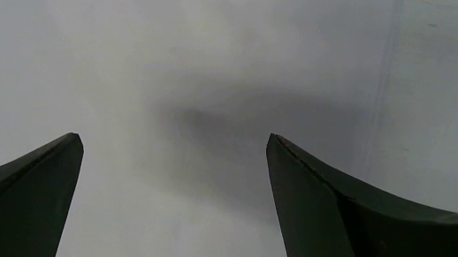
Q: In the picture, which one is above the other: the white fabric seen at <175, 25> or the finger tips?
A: the white fabric seen at <175, 25>
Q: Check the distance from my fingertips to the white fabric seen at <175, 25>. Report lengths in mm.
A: approximately 82 mm
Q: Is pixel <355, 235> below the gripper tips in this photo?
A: yes
